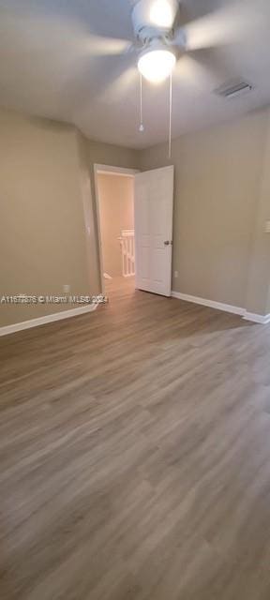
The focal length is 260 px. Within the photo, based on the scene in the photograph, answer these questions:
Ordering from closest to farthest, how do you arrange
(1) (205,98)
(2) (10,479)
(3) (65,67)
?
(2) (10,479) → (3) (65,67) → (1) (205,98)

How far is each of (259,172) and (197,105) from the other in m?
1.06

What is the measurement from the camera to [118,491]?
1.31m

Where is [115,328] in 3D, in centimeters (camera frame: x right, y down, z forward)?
(-25, 37, 329)

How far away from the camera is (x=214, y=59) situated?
77.9 inches

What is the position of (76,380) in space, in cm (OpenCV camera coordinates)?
(-51, 70, 224)

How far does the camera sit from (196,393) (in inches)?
80.1

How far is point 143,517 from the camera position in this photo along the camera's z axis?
1.19 m

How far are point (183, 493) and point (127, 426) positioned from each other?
535 millimetres

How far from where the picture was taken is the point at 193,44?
181 cm

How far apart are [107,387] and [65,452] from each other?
25.3 inches

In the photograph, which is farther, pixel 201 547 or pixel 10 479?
pixel 10 479

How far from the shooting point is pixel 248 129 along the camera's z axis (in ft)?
10.2

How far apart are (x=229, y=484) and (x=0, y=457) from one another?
51.3 inches

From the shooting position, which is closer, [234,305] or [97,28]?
[97,28]

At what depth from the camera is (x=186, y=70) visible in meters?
2.11

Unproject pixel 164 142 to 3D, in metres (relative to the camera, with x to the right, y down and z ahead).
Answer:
(0.47, -2.52, 4.08)

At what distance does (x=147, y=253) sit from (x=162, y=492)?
12.6 ft

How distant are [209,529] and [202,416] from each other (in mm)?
699

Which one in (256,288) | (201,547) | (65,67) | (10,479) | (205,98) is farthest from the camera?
(256,288)

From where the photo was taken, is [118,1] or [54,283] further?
[54,283]

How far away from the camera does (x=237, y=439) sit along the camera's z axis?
1.61 meters

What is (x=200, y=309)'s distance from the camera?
12.7 ft
